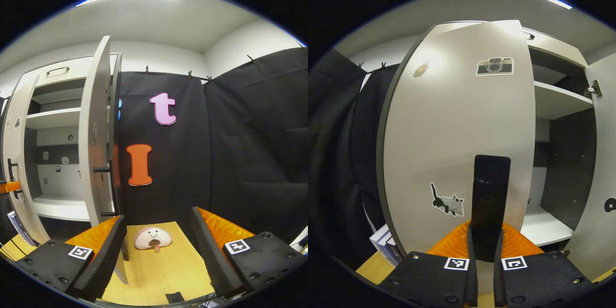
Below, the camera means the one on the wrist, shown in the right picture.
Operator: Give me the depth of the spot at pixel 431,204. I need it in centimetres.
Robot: Its depth is about 16.0cm.
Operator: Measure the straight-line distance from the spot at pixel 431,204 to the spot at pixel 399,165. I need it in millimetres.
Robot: About 69mm, straight-line.
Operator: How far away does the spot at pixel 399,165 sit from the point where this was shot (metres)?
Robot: The depth is 0.162m.
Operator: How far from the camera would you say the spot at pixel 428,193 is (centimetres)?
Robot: I'd estimate 15.9cm.
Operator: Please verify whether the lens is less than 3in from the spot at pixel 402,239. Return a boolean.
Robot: false
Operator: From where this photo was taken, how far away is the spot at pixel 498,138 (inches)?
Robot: About 5.8in.
